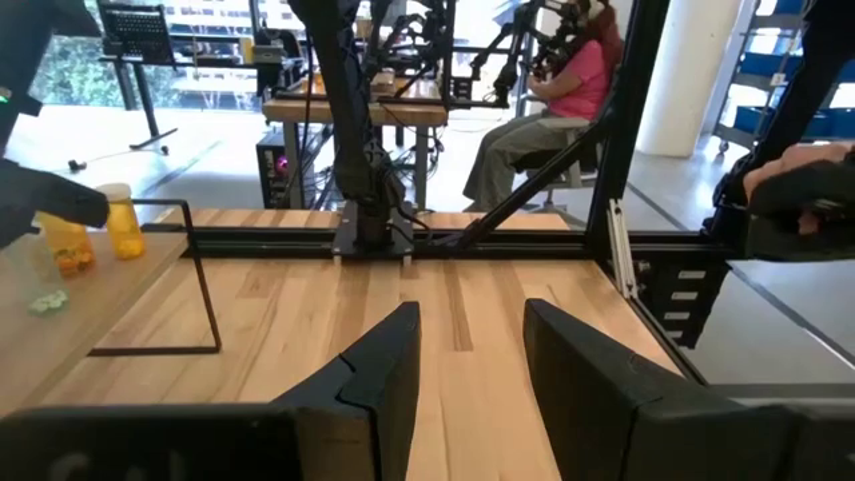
Q: With 10 centimeters more along my pointing direction, would I still be short of the small bottle at x=123, y=225? Reply YES or NO.
A: YES
Q: Please estimate how far the white cap at x=116, y=191 lies ahead of the gripper tips along its pointing axis. Answer in cm. Digits only.
A: 24.9
Q: To get my fingers lined up with the white cap at x=116, y=191, which way and how far do I move sideways, in cm? Digits only. Use signs: + is left.
A: 27.1
Q: Before grasping the small bottle at x=123, y=225, should you move the gripper right? Reply YES or NO.
A: NO
